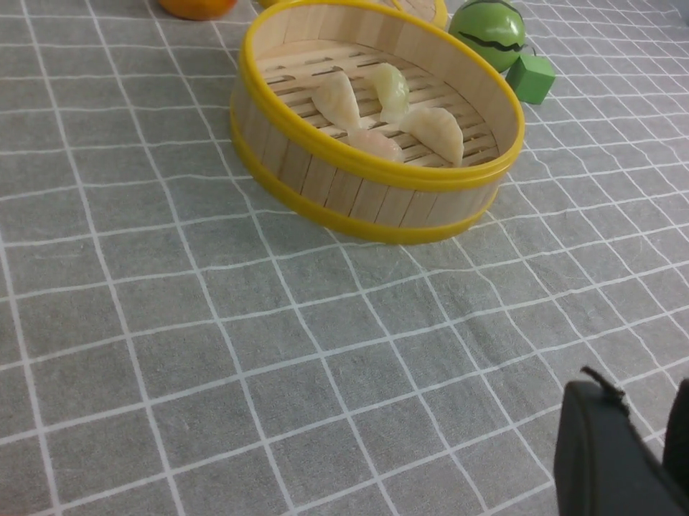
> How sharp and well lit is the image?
Fairly clear, with soft, even light
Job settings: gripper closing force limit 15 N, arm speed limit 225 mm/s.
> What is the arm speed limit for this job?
The arm speed limit is 225 mm/s.
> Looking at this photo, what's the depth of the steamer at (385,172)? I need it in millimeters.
approximately 417 millimetres
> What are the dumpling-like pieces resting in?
They are resting in the round, yellow-rimmed steamer basket.
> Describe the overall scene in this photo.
A round steamer basket with a yellow rim stands on a grey surface patterned with white grid lines, and a few dumpling-like pieces lie inside it. Behind it are a green striped ball-shaped object, a green block and part of an orange object. Dark gripper parts show at the lower right.
